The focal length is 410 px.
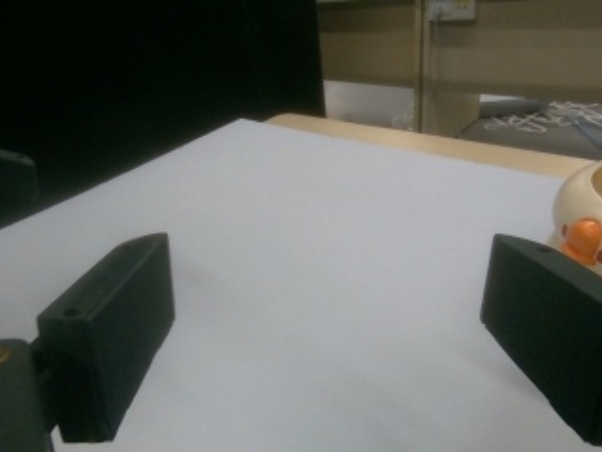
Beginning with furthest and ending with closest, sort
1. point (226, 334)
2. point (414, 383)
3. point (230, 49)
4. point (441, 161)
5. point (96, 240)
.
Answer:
point (230, 49) > point (441, 161) > point (96, 240) > point (226, 334) > point (414, 383)

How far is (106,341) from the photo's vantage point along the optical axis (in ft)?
0.219

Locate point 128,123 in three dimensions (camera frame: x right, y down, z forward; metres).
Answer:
(-0.547, -0.326, 1.279)

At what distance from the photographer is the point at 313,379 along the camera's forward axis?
25.0 centimetres

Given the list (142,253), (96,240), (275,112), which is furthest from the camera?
(275,112)

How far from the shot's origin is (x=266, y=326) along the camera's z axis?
0.291 metres

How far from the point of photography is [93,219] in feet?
1.490

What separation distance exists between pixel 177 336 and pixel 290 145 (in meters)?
0.328

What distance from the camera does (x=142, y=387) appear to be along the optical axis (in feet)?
0.856

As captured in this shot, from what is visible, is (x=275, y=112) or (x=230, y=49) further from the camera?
(x=275, y=112)

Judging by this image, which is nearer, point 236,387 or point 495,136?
point 236,387

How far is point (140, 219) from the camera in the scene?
441 millimetres

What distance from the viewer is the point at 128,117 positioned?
1.275 metres

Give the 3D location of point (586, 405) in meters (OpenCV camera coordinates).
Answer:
(0.050, 0.032, 0.073)

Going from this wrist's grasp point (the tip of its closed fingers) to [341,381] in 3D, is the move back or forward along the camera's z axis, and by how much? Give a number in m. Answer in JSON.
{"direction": "forward", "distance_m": 0.134}

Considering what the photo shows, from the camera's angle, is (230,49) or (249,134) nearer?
(249,134)

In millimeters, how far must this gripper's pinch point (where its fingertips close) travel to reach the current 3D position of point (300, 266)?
231

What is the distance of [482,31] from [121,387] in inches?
67.34

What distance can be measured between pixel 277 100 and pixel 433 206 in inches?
49.59

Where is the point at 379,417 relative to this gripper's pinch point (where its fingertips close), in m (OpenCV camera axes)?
(0.037, 0.098, 0.112)

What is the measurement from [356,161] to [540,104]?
2.168 metres

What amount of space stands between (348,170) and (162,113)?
42.14 inches

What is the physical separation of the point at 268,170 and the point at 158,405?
31.3 centimetres

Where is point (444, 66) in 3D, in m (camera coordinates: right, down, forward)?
(0.562, -0.622, 1.610)

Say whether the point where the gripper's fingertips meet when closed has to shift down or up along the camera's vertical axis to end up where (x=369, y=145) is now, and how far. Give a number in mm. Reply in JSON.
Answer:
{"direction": "up", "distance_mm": 107}

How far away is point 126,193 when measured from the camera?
49.7cm

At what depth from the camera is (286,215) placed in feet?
1.342
